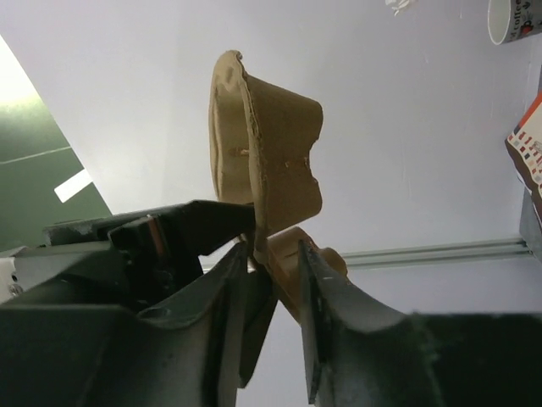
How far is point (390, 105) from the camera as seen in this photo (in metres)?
0.602

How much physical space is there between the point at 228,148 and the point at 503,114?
0.569 m

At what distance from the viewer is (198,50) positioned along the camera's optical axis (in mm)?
600

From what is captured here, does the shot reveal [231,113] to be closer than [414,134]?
Yes

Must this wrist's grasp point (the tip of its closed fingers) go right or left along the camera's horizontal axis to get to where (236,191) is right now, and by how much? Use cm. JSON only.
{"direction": "left", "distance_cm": 2.5}

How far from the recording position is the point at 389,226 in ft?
2.474

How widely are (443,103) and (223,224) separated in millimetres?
572

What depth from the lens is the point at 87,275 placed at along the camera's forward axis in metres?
0.125

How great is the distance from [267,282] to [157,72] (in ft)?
1.938

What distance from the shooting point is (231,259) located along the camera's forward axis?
11.5 cm

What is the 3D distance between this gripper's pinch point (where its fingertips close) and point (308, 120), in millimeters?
64

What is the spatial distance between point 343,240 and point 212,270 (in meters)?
0.724

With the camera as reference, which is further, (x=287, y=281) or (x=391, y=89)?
(x=391, y=89)

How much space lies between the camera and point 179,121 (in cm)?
68.9

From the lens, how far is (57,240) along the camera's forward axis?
0.537 feet

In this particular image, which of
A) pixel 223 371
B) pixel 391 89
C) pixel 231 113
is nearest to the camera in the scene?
pixel 223 371

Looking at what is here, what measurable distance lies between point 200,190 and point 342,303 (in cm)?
74.3

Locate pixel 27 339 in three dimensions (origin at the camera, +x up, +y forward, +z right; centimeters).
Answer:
(-1.3, 3.2, -2.4)

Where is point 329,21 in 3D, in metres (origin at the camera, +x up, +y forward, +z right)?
(0.302, 0.545, 0.089)

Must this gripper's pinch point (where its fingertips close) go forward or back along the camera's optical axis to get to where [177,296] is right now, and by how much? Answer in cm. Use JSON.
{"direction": "back", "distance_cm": 6.3}

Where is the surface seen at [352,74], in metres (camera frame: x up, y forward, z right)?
(0.230, 0.585, 0.136)

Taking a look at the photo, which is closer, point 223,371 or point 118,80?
point 223,371

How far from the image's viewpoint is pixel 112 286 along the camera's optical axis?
0.121m

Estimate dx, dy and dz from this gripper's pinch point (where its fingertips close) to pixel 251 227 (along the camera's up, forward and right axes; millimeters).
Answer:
(7, 13, -10)

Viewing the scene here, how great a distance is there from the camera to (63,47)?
63.9cm

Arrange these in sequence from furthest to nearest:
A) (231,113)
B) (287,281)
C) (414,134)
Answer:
(414,134) > (231,113) > (287,281)

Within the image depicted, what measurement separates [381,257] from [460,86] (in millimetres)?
394
